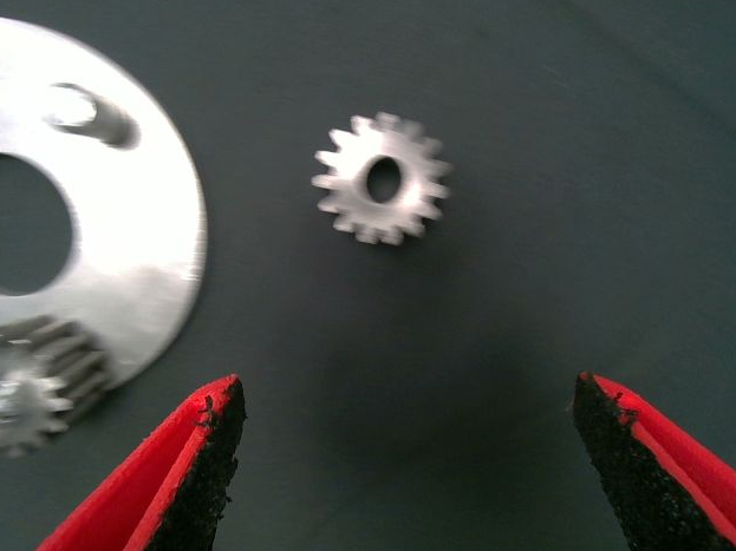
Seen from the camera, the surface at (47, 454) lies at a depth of 18.0 centimeters.
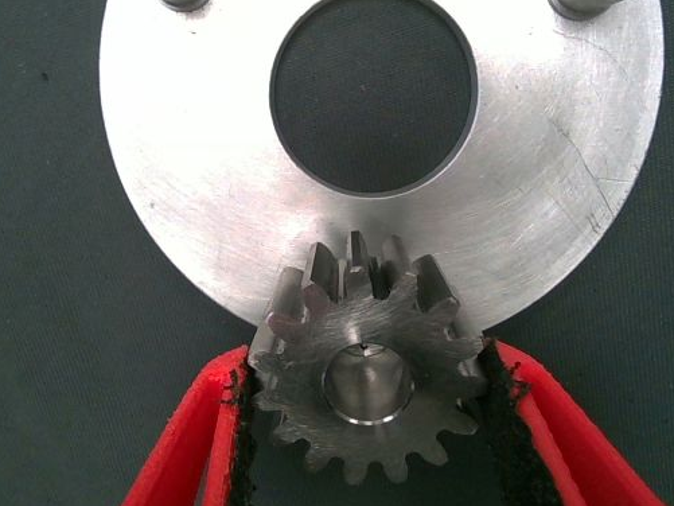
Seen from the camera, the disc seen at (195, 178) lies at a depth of 12.8 centimeters.
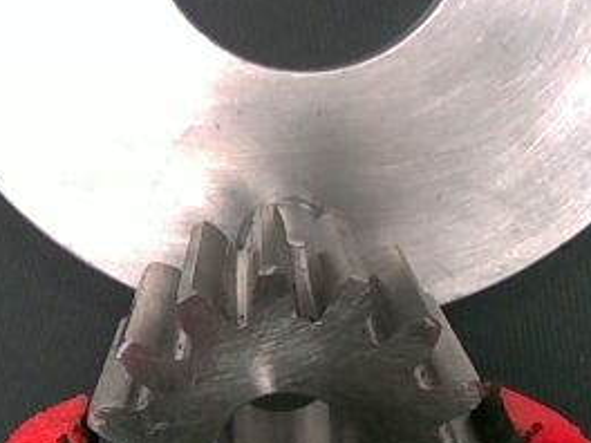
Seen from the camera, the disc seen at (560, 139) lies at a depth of 14.2 centimeters.
